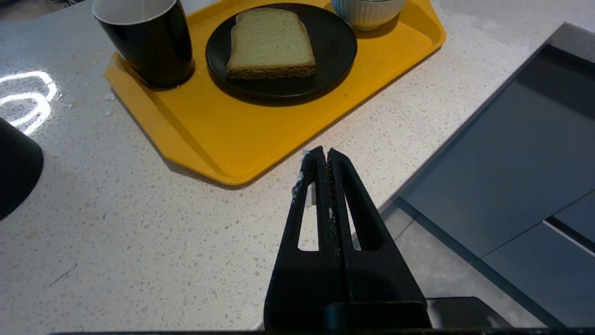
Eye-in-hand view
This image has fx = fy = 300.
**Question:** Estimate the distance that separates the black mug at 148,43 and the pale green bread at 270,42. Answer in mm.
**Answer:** 150

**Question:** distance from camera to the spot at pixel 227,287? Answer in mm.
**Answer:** 253

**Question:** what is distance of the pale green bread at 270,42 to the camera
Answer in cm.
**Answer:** 39.9

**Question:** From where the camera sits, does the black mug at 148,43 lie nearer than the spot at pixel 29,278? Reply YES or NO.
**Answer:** NO

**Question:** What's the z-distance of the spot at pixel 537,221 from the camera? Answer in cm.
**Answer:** 73.7

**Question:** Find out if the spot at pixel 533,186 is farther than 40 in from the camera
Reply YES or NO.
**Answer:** NO

